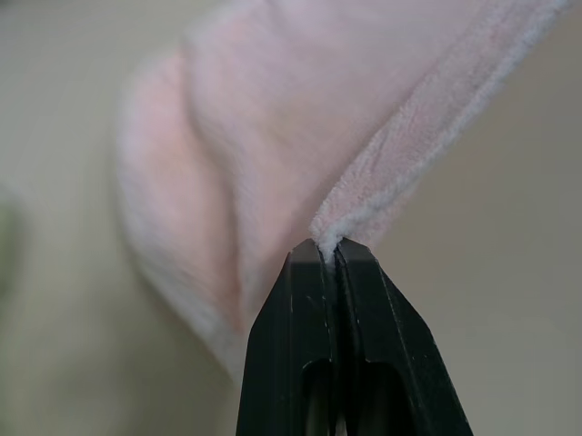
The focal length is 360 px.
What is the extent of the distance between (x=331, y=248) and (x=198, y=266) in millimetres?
64

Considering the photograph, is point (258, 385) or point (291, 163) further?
point (291, 163)

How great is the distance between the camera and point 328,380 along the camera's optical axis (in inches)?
2.37

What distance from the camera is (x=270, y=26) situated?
0.209 meters

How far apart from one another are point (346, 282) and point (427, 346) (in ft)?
0.061

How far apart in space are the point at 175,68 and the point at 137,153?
66 mm

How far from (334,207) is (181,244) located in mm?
72

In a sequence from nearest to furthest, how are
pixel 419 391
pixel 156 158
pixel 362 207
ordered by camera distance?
pixel 419 391 < pixel 362 207 < pixel 156 158

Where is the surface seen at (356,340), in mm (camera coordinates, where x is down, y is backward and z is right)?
(21, -61, 11)

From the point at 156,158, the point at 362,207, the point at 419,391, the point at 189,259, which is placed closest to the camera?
the point at 419,391

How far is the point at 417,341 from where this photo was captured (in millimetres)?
62

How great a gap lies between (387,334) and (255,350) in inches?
0.90

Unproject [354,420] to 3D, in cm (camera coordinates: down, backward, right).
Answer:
(3.7, -6.5, 1.1)

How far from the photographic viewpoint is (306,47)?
19.0cm

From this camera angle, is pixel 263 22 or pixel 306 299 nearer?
pixel 306 299

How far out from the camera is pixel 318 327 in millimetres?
63

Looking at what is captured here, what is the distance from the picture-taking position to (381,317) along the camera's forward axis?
0.064 metres

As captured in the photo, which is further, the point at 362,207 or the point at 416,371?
the point at 362,207

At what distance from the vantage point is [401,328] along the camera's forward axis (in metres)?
0.063

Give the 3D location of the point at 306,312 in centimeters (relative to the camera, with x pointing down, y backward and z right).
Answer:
(1.7, -6.6, 0.3)

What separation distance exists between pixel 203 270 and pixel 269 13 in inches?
6.69

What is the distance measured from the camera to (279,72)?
0.602ft

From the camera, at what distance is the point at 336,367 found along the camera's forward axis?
2.47 inches
